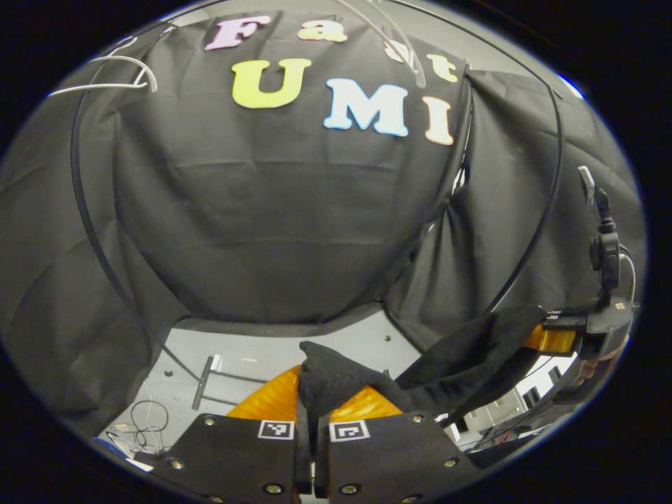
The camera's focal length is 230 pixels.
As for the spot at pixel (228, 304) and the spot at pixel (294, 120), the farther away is the spot at pixel (228, 304).
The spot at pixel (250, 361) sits 0.882 m from the camera.
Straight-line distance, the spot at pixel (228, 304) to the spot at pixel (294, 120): 1.001 m.
